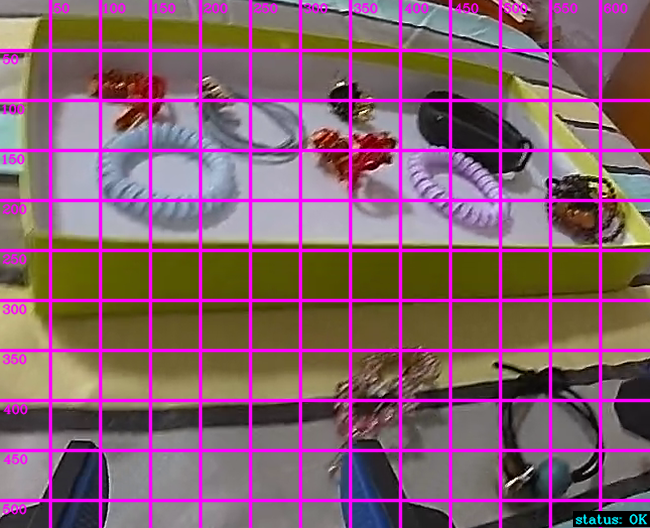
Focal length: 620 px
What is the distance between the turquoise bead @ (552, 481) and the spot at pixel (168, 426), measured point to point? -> The distance is about 4.9 in.
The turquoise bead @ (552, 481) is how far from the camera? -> 7.3 in from the camera.
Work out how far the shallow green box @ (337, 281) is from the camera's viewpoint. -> It's about 8.1 in away.
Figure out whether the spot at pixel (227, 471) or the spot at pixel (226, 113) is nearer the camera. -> The spot at pixel (227, 471), I think.
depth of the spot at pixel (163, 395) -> Roughly 6.8 in from the viewpoint.
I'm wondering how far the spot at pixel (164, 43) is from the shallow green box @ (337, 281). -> Looks like 6.1 in.
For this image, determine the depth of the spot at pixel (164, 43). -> Close to 10.9 in.
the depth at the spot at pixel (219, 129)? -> About 10.6 in from the camera.
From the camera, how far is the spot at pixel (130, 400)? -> Close to 6.6 in.
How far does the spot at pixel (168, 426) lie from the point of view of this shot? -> 6.6 in from the camera.
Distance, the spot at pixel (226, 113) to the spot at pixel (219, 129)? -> Roughly 0.7 in.
